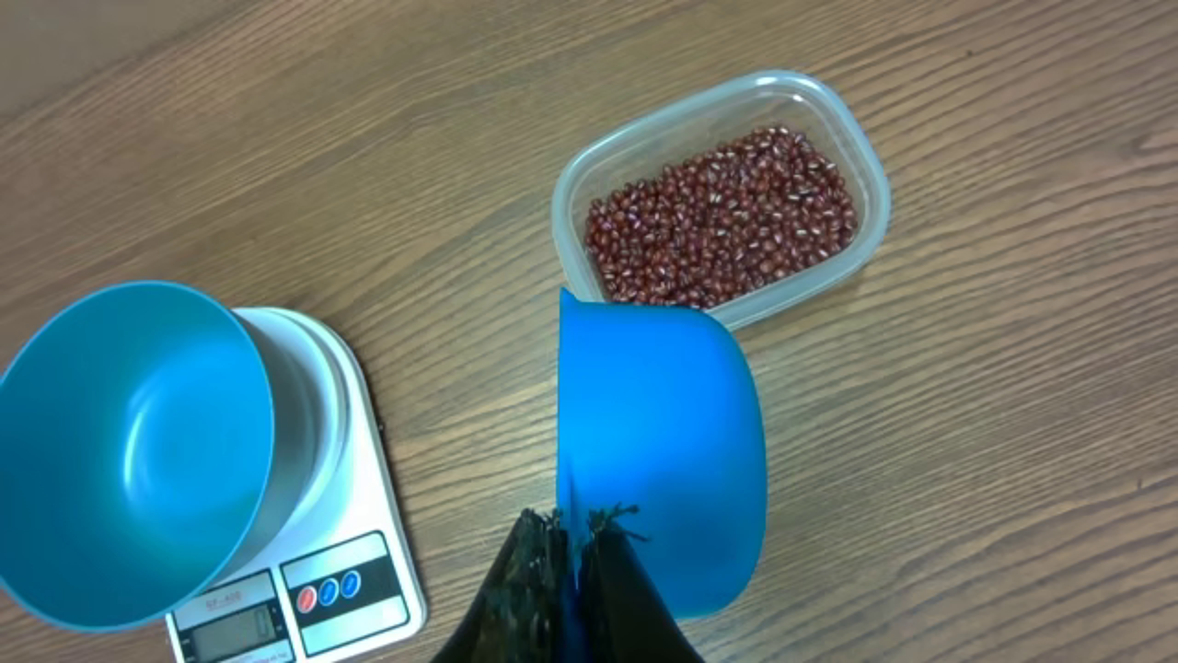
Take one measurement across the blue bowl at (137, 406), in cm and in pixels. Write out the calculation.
Real size ~ 16.6 cm
Edge pixels: (137, 282), (137, 625)
Size in pixels = 625 - 282 = 343 px
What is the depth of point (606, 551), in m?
0.077
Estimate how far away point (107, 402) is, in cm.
34.4
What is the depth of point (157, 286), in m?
0.303
